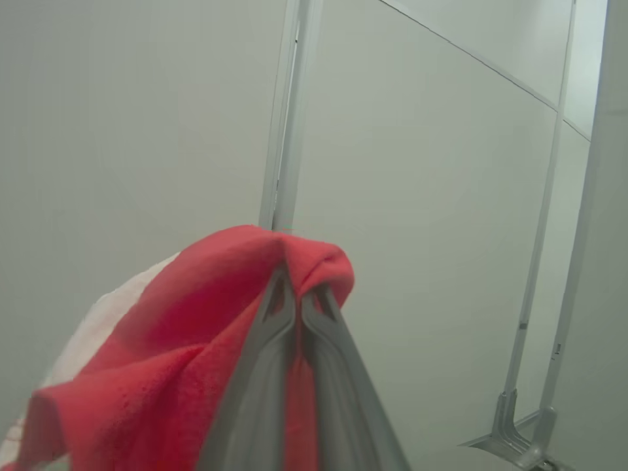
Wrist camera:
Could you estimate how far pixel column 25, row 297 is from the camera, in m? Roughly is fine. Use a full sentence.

The depth of pixel column 25, row 297 is 0.41 m.

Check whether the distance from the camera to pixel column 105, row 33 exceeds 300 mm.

yes

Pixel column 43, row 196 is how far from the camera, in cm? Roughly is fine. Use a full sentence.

Pixel column 43, row 196 is at a depth of 41 cm.

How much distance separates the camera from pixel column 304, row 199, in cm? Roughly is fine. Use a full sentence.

The distance from the camera to pixel column 304, row 199 is 64 cm.

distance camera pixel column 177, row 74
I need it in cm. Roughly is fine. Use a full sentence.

Pixel column 177, row 74 is at a depth of 48 cm.

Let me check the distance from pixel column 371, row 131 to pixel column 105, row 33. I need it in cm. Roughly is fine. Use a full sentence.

The 3D distance between pixel column 371, row 131 and pixel column 105, row 33 comes to 50 cm.

